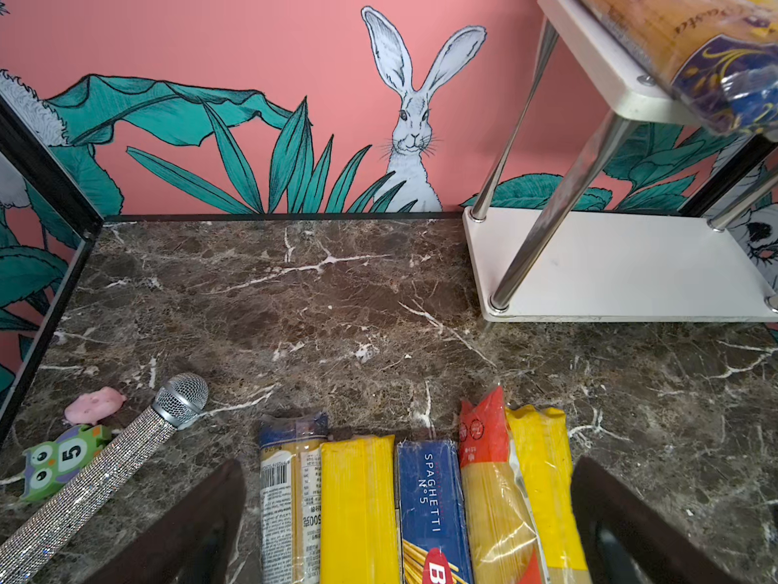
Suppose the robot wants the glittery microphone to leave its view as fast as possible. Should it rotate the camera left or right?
right
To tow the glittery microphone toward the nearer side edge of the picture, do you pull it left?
yes
